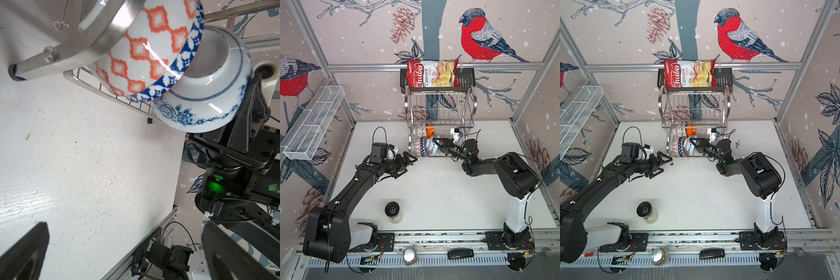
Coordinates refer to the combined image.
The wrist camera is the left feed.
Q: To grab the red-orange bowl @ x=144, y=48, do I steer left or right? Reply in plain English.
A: Right, no doubt.
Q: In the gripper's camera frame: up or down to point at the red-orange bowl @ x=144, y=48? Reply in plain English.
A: Needs to go up.
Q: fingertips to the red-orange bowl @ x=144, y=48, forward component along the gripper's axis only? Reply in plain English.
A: 0.068 m forward.
